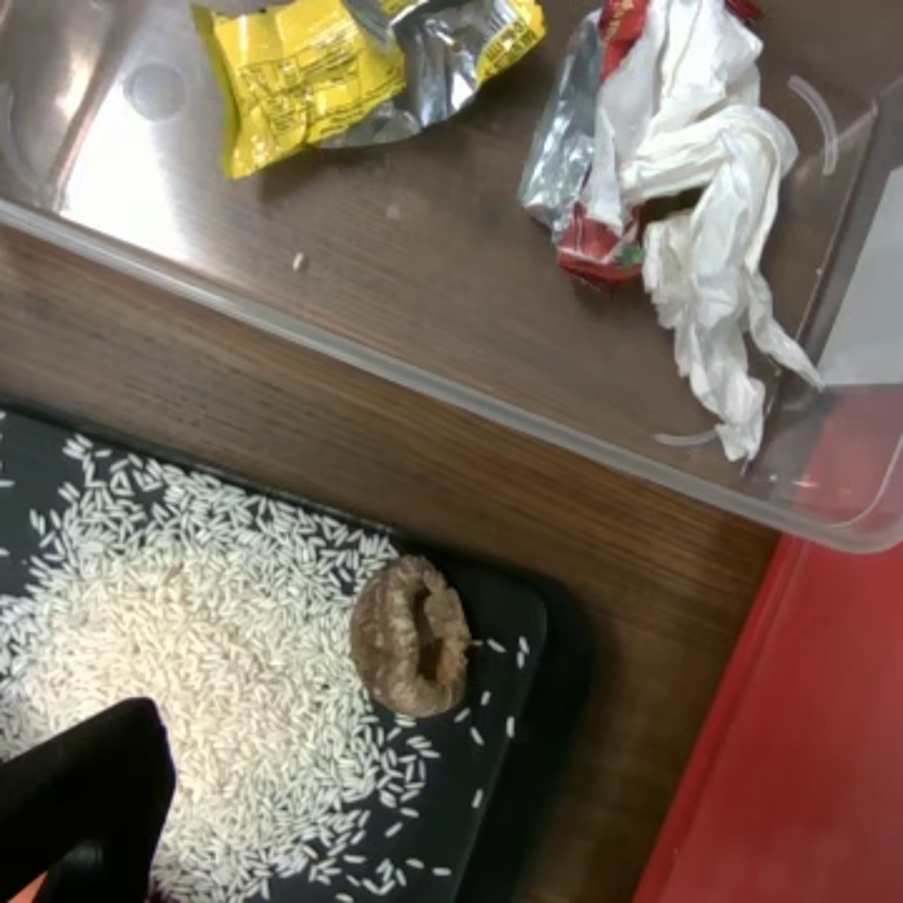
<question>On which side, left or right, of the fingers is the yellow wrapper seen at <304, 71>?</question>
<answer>Left</answer>
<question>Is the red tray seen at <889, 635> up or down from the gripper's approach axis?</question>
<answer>Down</answer>
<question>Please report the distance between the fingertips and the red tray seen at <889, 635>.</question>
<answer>Around 0.247 m</answer>
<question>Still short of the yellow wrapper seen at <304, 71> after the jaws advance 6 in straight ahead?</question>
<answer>Yes</answer>
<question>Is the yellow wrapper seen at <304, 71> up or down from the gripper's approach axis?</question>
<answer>Up</answer>
